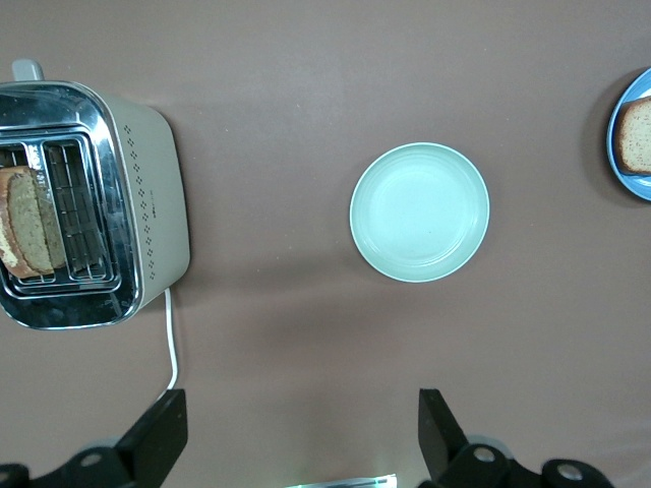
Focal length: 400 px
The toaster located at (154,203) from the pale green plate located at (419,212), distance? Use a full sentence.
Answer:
A straight line from the toaster to the pale green plate would be 35.6 centimetres long.
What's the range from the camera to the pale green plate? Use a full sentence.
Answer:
The z-distance from the camera to the pale green plate is 57.6 centimetres.
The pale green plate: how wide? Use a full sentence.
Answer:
Side to side, the width of the pale green plate is about 20.0 centimetres.
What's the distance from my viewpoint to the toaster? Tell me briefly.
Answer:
The depth of the toaster is 45.1 centimetres.
